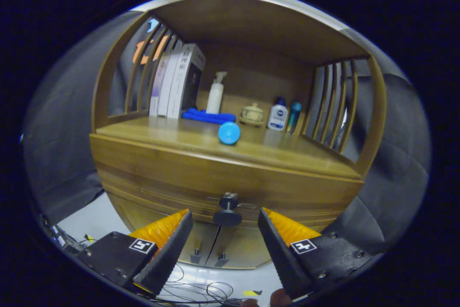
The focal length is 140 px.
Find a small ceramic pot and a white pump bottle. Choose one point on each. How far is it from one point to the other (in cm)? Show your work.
Small ceramic pot: pixel (252, 114), depth ≈ 43.4 cm
White pump bottle: pixel (216, 93), depth ≈ 42.6 cm
Difference across the image ≈ 15.1 cm
Depth difference = 43.4 − 42.6 = 0.8 cm
Distance = √(difference across the image² + depth difference²) = √(15.1² + 0.8²) = 15.1 cm
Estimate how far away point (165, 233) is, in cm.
8.9
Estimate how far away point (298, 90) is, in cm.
44.2
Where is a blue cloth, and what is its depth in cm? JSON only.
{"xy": [206, 116], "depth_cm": 38.1}
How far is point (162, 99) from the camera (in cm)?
34.1
